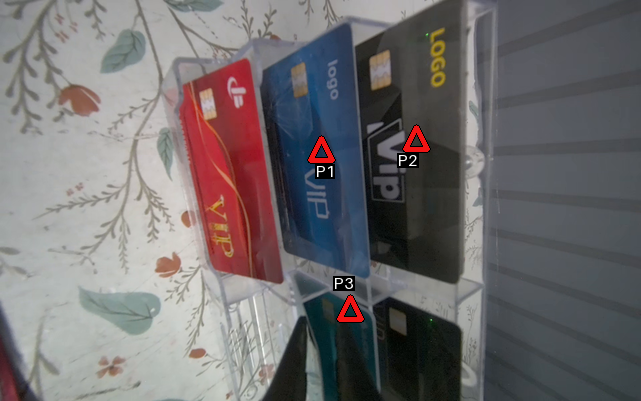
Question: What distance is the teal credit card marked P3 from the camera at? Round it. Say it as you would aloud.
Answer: ten centimetres

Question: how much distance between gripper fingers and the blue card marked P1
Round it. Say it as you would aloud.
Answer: seven centimetres

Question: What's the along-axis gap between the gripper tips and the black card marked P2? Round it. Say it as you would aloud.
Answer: two centimetres

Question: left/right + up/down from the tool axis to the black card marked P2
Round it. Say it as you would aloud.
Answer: four centimetres right, seven centimetres up

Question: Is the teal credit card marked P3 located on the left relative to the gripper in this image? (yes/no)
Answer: no

